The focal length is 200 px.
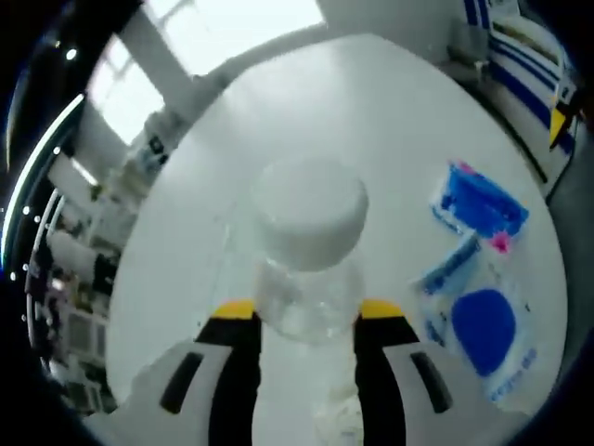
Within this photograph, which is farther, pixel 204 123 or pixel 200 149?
pixel 204 123

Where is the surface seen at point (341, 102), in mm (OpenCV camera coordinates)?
(94, -295, 438)

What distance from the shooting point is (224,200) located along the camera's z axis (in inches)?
15.47

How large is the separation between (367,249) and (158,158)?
237.0 cm

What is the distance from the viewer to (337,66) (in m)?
0.628

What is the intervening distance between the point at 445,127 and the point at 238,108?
2.478ft

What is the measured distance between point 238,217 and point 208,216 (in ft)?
0.308

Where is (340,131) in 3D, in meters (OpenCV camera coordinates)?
(0.073, -0.177, 0.372)

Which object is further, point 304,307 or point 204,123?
point 204,123

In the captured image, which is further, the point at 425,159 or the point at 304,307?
the point at 425,159

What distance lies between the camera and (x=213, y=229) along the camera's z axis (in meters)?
0.359

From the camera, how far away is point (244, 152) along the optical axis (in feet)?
1.526

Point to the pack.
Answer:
(479, 200)

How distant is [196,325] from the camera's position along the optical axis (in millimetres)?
261

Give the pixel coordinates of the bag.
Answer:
(483,325)

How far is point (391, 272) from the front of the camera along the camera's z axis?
0.209 meters

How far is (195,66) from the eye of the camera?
1.578 m

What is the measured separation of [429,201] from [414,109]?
0.823ft

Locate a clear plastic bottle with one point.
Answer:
[306, 269]

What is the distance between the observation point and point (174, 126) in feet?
5.272
